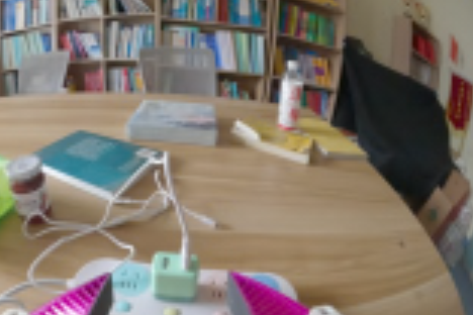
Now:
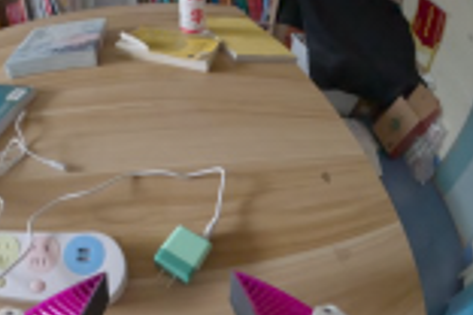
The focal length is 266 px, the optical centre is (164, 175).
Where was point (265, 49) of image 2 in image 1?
[344, 148]
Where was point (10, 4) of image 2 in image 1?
[89, 72]
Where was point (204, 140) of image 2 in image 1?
[320, 216]
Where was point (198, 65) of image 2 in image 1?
[300, 157]
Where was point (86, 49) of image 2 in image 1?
[209, 129]
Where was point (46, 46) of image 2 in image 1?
[167, 118]
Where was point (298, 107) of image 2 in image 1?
[376, 195]
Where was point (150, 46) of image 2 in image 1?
[261, 137]
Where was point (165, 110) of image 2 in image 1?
[284, 191]
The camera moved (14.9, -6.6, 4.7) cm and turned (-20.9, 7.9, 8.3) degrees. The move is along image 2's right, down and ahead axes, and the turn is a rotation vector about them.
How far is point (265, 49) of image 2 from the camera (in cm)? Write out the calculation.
In image 1: (344, 148)
Lens distortion: too large to triangulate
Depth ≈ 54.8 cm
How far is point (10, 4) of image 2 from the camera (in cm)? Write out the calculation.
In image 1: (89, 72)
Lens distortion: too large to triangulate
Depth ≈ 138.4 cm
